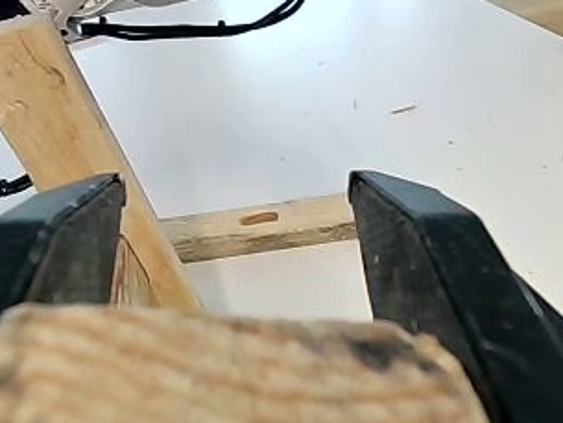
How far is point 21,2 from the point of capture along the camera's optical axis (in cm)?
35.5

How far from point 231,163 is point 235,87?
0.176 meters

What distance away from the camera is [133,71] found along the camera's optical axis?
2.566 ft

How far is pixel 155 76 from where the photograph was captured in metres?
0.754

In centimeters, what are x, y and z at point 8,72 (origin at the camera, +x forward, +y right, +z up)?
(24.0, -12.4, 6.3)

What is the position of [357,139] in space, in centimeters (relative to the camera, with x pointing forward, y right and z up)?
(56.6, 7.5, 7.3)

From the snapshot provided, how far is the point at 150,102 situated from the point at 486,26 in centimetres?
45.0

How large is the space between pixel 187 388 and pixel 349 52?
0.724 m

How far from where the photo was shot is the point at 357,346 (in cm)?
6.5

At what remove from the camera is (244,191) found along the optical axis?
51.6cm

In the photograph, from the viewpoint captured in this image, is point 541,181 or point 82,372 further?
point 541,181

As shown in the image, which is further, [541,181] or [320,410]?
[541,181]

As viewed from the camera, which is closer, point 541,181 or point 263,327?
point 263,327

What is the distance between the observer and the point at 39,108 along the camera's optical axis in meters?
0.249

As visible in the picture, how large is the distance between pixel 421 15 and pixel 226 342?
2.725ft

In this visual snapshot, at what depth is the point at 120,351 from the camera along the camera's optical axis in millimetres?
60

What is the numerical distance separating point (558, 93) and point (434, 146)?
15.7cm

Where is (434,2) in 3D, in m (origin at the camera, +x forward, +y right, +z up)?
(0.847, 0.228, 0.314)

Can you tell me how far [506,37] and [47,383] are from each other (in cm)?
76.3

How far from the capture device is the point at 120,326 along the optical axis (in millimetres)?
62

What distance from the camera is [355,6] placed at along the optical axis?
88.5 cm
